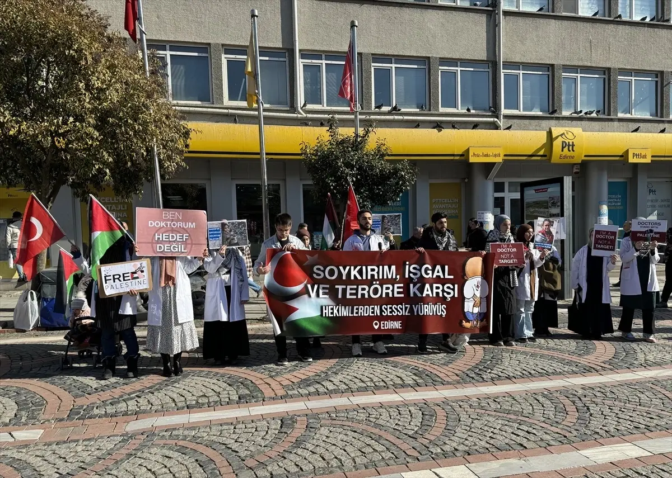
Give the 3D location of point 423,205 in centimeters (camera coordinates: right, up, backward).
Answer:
(302, 116, -1686)

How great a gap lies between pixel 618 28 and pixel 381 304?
17.8 metres

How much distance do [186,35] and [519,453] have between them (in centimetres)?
1460

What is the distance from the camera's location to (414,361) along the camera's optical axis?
6.50m

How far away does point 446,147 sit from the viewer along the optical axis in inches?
622

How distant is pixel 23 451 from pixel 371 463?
9.57ft

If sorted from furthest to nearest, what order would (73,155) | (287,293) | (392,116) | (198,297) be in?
(392,116) → (198,297) → (73,155) → (287,293)

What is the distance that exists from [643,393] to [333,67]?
13629mm

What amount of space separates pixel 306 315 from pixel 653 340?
536cm

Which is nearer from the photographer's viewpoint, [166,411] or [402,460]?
[402,460]

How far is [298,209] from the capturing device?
15789mm

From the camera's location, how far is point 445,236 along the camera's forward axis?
7219 mm

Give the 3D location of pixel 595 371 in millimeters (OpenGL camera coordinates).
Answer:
(3192, -1636, -6023)

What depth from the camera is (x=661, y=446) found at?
3.96m

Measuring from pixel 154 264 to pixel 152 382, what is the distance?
1406mm

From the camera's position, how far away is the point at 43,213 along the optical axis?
6.40 meters

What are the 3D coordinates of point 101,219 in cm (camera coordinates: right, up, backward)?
(-286, 23, -596)

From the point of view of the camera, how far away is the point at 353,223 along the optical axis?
8172 mm

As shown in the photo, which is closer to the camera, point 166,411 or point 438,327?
point 166,411

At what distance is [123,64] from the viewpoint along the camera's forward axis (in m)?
9.45

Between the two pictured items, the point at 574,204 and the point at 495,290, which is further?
the point at 574,204

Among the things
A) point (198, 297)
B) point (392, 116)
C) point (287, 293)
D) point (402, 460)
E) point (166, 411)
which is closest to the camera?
point (402, 460)

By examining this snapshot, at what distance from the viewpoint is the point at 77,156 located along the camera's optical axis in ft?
29.0
